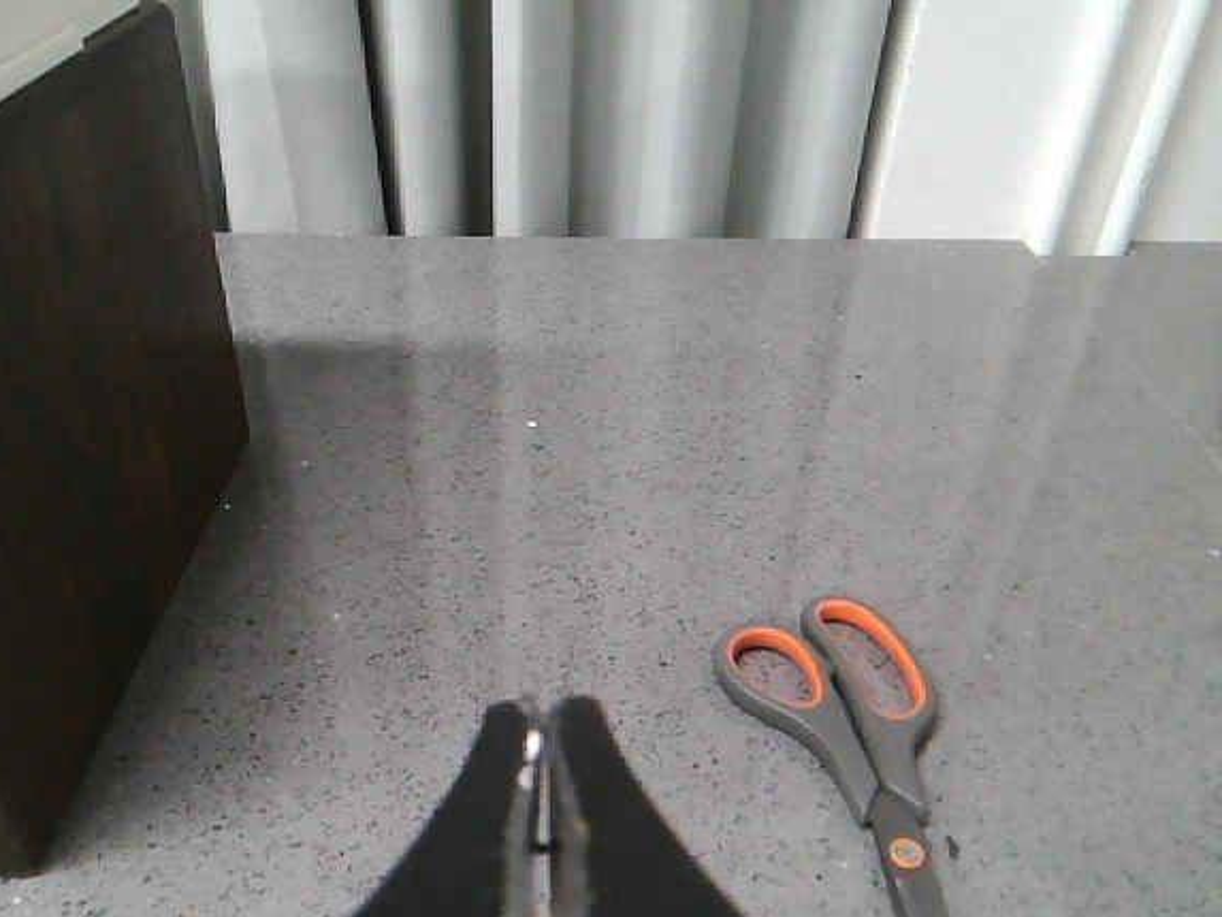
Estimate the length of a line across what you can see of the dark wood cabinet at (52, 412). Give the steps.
True size ≈ 24.5 cm
Edge pixels: (52, 71), (52, 841)
Size in pixels = 841 - 71 = 770 px
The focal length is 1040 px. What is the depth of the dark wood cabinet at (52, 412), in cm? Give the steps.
Depth = focal length · true size / size in pixels = 1040 · 24.5 / 770 = 33.1 cm
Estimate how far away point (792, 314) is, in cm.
65.1
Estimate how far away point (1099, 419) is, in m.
0.56
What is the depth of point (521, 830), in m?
0.09
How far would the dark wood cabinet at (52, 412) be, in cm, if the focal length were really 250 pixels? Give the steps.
Depth = focal length · true size / size in pixels = 250 · 24.5 / 770 = 8.0 cm
